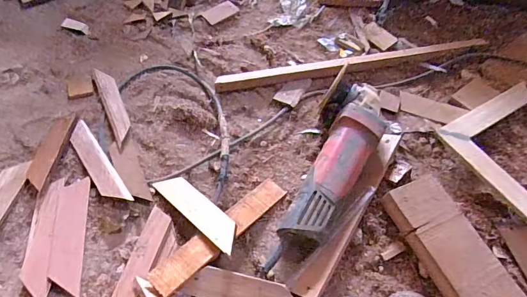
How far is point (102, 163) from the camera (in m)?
0.532
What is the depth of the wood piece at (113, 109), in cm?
59.6
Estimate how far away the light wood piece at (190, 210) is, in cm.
49.9
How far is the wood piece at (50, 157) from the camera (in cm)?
54.1
